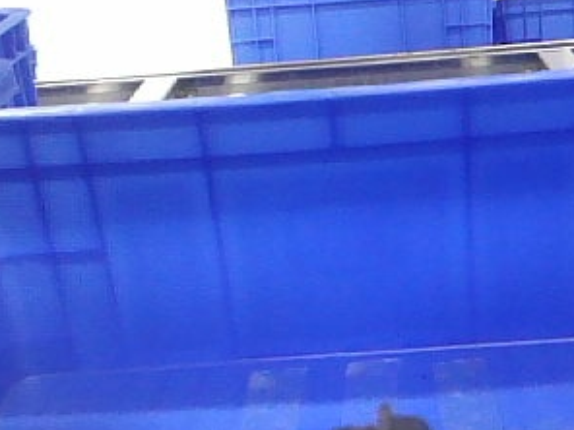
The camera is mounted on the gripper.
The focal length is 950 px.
Query: Is the gap between the camera and point (388, 345) smaller than 300 mm?
Result: No
Query: Is the gap between the camera and point (220, 144) smaller than 300 mm?
Result: No
Query: Is the gap between the camera and point (452, 74) smaller than 3000 mm?
Result: Yes
